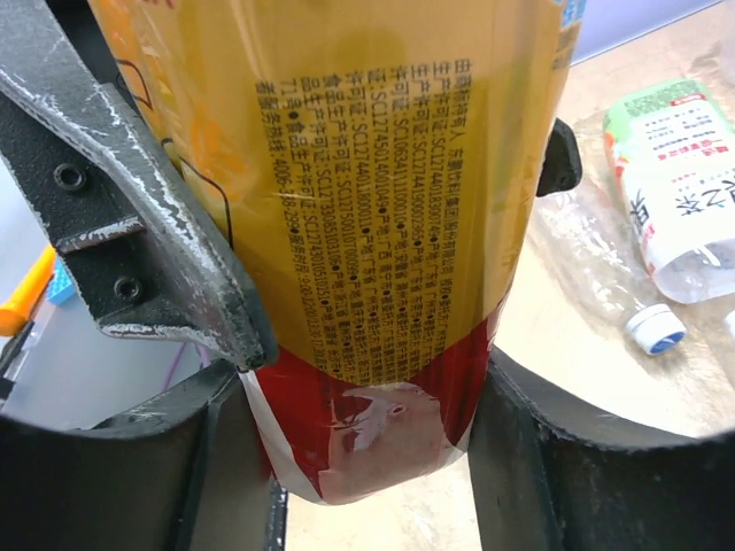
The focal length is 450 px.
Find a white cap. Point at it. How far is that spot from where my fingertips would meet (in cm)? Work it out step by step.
Where the fingertips would meet: at (372, 336), depth ≈ 14.9 cm
White cap: at (655, 327), depth ≈ 30.3 cm
Forward = object depth - fingertip depth = 30.3 - 14.9 = 15.4 cm
Right of the fingertips ≈ 19.0 cm
Down from the fingertips ≈ 1.3 cm
Straight-line distance = √(forward² + right² + down²) = √(15.4² + 19.0² + 1.3²) = 24.5 cm
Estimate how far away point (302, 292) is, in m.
0.07
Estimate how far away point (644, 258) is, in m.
0.32
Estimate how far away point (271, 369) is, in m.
0.09
